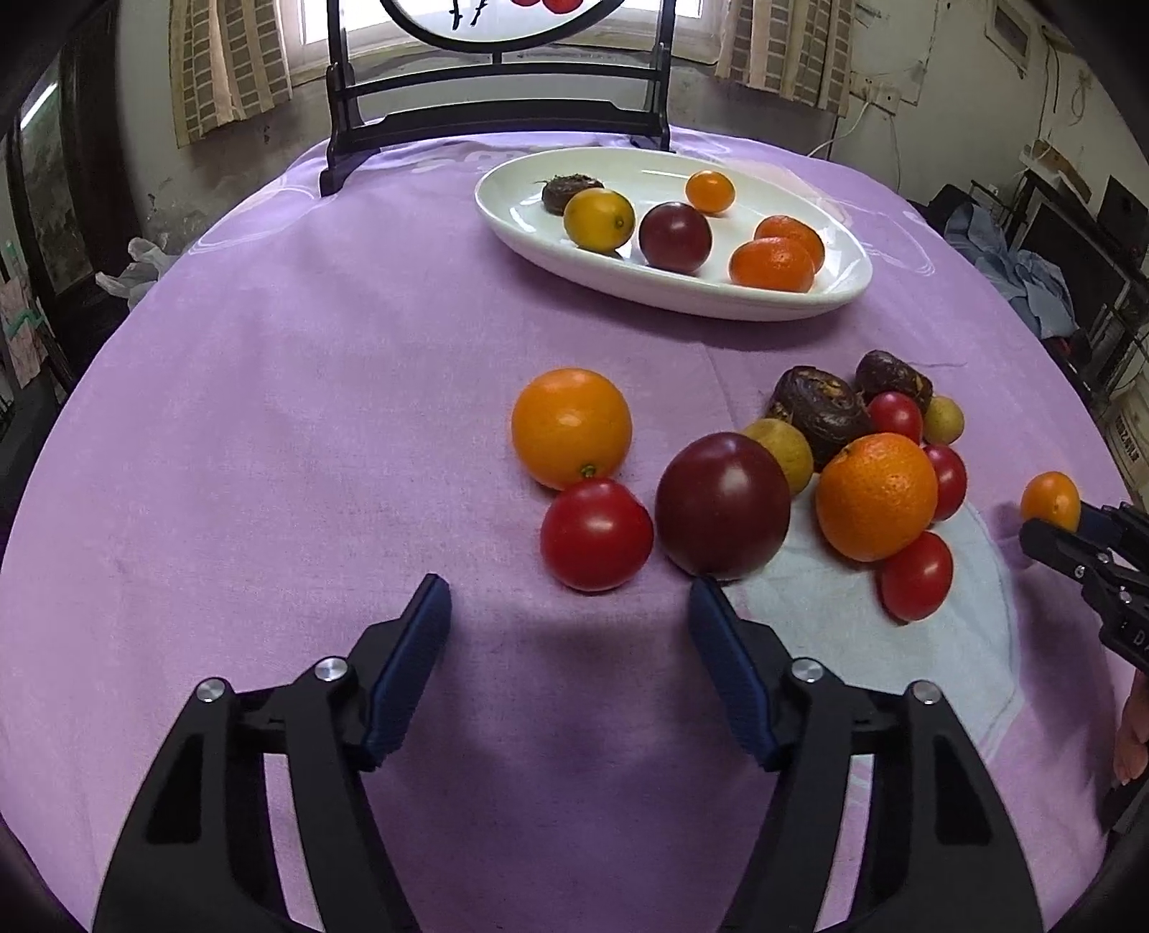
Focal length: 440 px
Checking: how far is the red tomato at (596,539) from my camera right now? (Unit: cm) Round it. 11
Looking at the picture, what's the actual width of the red tomato at (596,539)? (Unit: cm) Round it. 3
checking depth order, the dark stand at (352,143) or the white plate nearer the camera? white plate
For this image, determine the depth of the dark brown fruit at (724,494). (Unit: cm) Round it. 11
